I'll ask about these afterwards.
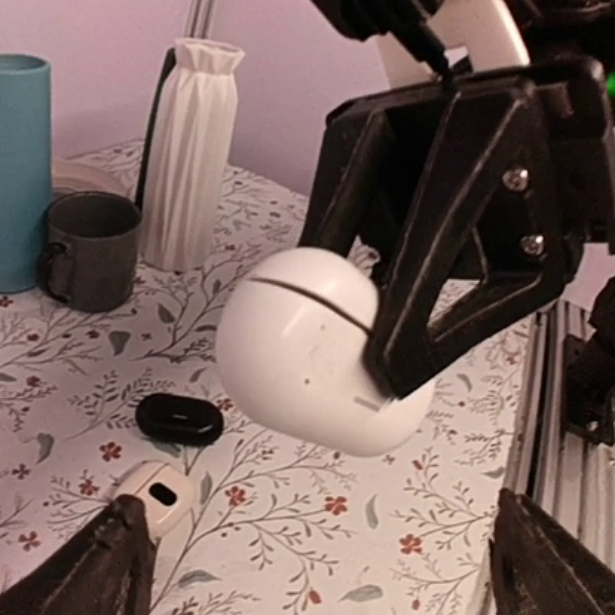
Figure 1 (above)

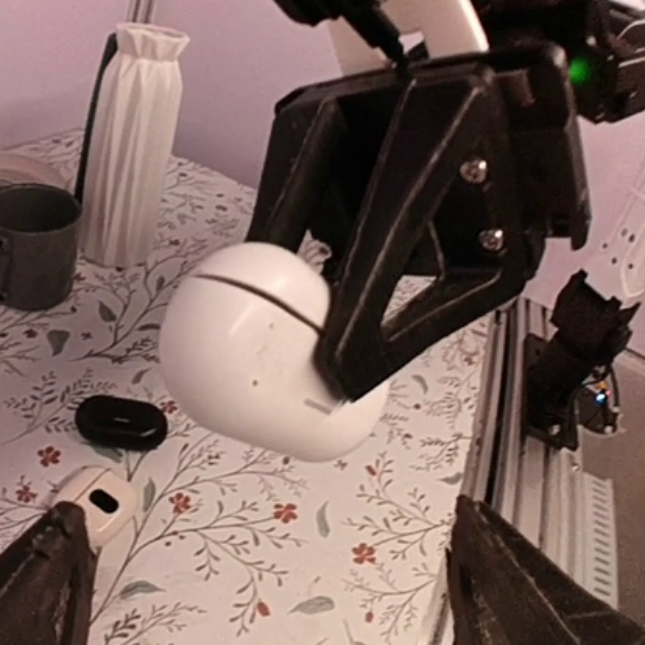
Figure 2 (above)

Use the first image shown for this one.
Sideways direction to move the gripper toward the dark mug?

Left.

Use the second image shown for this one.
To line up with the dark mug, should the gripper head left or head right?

Left.

